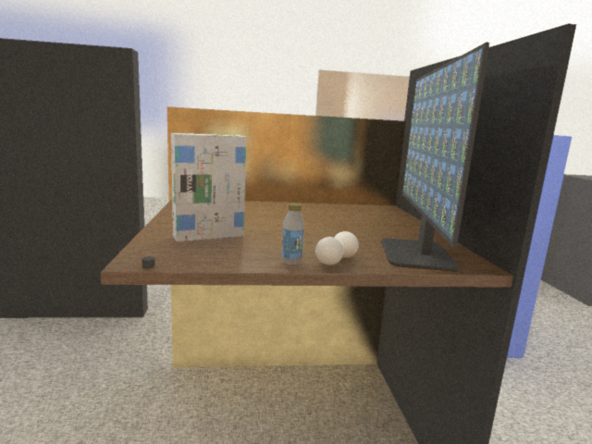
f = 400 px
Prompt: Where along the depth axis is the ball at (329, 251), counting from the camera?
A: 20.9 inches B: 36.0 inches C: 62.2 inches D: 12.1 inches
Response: B

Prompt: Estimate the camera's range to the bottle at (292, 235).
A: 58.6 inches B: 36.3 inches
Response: B

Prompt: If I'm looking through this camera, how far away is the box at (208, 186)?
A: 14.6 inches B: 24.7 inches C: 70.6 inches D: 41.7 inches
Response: D

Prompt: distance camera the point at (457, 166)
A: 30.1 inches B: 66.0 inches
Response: A

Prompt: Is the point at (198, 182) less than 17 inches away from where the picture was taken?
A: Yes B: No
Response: B

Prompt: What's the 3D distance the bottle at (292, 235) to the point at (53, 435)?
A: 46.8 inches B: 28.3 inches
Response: A

